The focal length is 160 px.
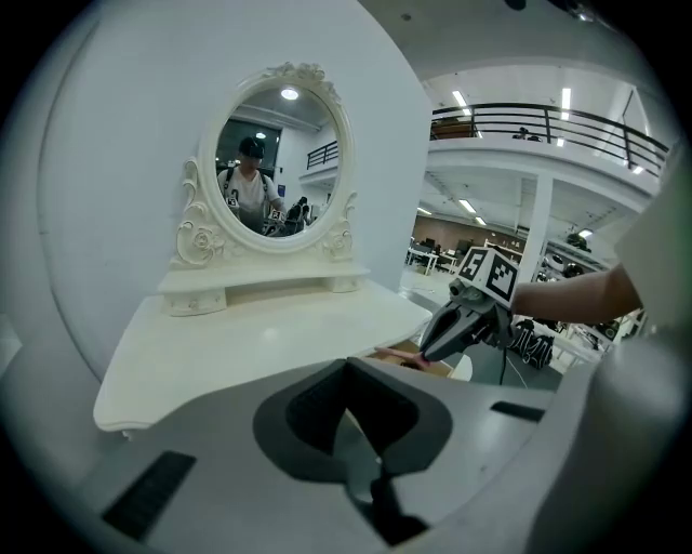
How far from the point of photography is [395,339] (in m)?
0.438

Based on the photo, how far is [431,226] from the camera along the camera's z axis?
5223 millimetres

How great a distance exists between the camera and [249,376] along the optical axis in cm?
25.6

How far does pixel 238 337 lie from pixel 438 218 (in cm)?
617.8

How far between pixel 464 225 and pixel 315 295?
20.013 ft

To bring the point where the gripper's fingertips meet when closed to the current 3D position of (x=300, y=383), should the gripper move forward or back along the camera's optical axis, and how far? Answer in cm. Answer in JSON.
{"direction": "back", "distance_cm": 3.7}

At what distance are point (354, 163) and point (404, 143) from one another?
0.459 metres

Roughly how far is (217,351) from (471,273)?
1.634 ft

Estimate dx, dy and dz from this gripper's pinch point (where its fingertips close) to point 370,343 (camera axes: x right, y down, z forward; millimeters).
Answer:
(64, 117, 296)

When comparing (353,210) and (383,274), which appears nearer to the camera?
(353,210)

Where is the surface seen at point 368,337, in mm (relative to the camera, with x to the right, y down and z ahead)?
(69, 161, 429)

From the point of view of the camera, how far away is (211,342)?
0.984ft

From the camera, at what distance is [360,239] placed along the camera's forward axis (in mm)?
803

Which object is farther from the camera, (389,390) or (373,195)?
(373,195)

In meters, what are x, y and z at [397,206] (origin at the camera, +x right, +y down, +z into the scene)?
(0.320, -0.424, 0.889)

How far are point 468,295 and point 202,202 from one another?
66.1 cm

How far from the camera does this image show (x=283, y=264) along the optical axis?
0.593 meters

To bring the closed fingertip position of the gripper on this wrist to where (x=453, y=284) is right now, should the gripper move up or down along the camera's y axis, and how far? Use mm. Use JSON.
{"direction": "up", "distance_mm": 43}

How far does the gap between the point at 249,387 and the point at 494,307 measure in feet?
0.904

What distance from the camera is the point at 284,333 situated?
1.272 ft

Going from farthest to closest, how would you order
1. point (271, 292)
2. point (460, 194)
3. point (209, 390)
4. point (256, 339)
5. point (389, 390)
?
1. point (460, 194)
2. point (271, 292)
3. point (256, 339)
4. point (209, 390)
5. point (389, 390)

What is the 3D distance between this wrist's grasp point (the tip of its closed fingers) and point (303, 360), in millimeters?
261

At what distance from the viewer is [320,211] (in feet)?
2.087

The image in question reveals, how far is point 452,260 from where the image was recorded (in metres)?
4.989

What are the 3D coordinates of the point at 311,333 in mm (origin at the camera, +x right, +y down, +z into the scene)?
(-80, 144, 407)

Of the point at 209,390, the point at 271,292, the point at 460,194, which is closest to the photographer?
the point at 209,390

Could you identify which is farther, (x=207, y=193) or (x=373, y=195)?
(x=373, y=195)
